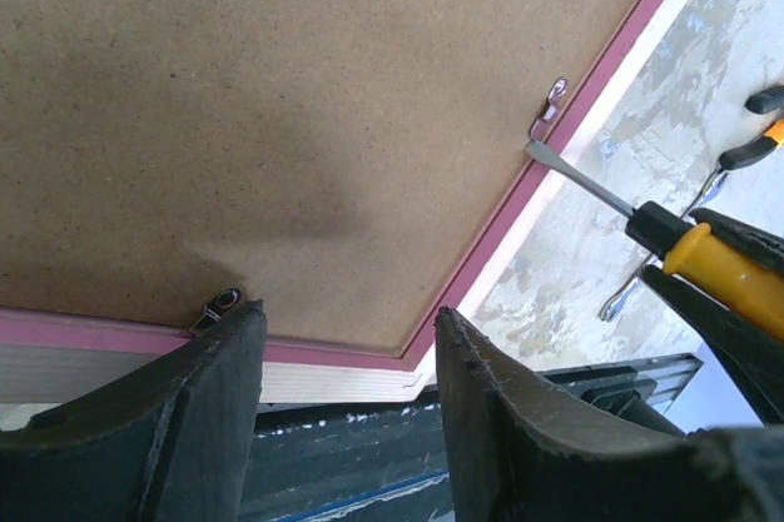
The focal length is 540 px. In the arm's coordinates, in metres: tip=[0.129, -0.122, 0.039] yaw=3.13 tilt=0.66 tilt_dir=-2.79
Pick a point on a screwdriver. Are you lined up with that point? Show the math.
Screwdriver: at (763, 297)
Where the gripper would land if it went straight down: (314, 277)
Error right in the image ≈ 0.090 m
Error up in the image ≈ 0.009 m, after correcting for the viewing angle (in raw pixels, the point is below the landing spot)
Image right, in the arm's axes = (cos(yaw), sin(yaw)) = (cos(3.13), sin(3.13)) = (-1.000, 0.012)
Image up, in the arm's axes = (-sin(yaw), cos(yaw)) = (-0.012, -1.000)
Move = error right × image right + error up × image up = 0.090 × (-1.000, 0.012) + 0.009 × (-0.012, -1.000) = (-0.090, -0.008) m
New position = tip + move = (0.129, -0.122) + (-0.090, -0.008) = (0.039, -0.130) m
Length of the move = √((-0.090)² + (-0.008)²) = 0.090 m
Lined up (within 0.02 m)? 0.090 ≥ 0.02, so no
